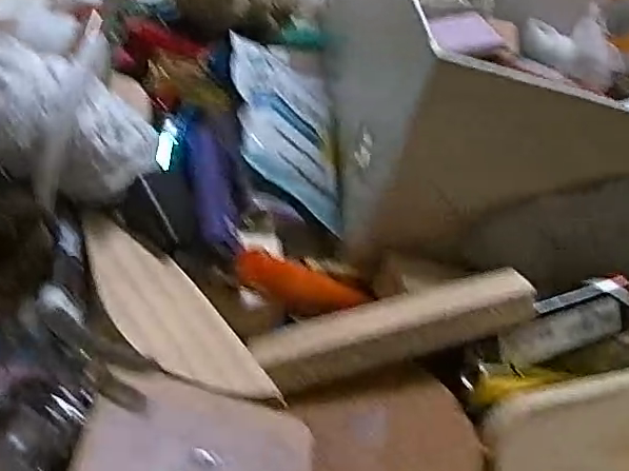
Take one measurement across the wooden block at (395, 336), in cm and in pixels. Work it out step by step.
True span ≈ 2.1 cm
Edges: (385, 298), (402, 359)
Span in pixels = √((402 − 385)² + (359 − 298)²) = 63 px
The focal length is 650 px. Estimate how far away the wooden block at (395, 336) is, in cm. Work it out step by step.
Distance from the camera = focal length × true span / span in pixels = 650 × 2.1 / 63 = 21.7 cm
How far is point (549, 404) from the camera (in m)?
0.192
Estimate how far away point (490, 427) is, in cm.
20.7
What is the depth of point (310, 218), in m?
0.266
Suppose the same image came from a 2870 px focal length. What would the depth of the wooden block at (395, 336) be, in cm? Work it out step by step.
Distance from the camera = focal length × true span / span in pixels = 2870 × 2.1 / 63 = 95.7 cm
